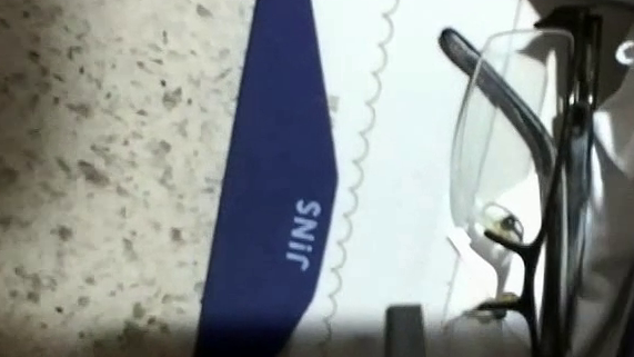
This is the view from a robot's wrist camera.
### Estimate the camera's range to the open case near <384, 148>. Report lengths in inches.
The camera is 9.0 inches from the open case near <384, 148>.

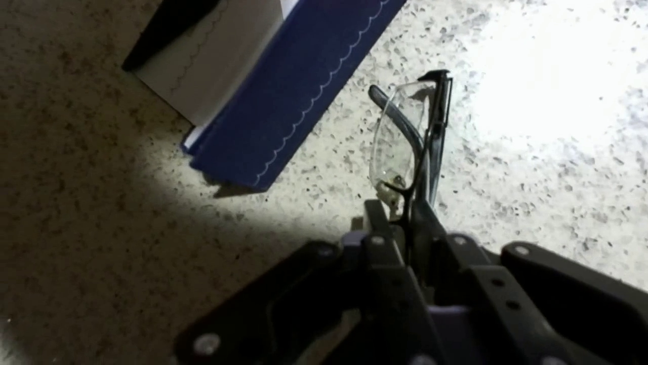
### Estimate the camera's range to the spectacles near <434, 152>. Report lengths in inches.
The camera is 7.2 inches from the spectacles near <434, 152>.

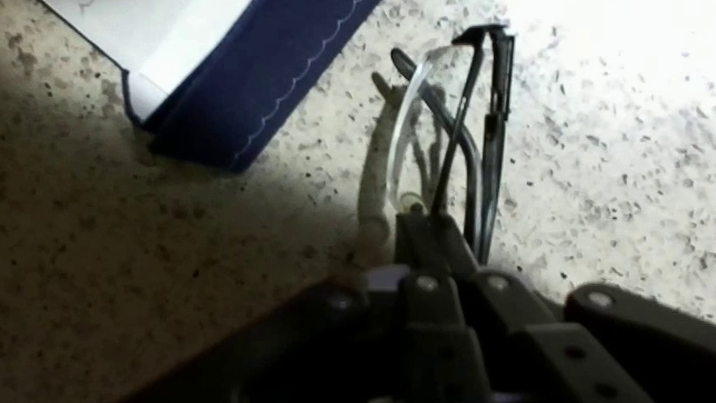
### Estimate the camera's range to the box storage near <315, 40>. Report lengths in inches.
The camera is 8.0 inches from the box storage near <315, 40>.

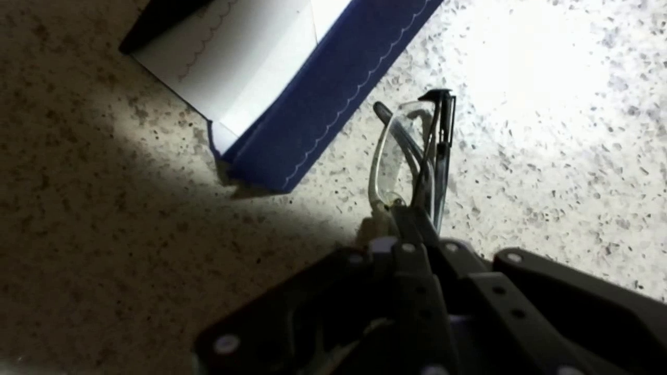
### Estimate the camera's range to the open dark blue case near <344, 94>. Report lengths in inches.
The camera is 7.1 inches from the open dark blue case near <344, 94>.

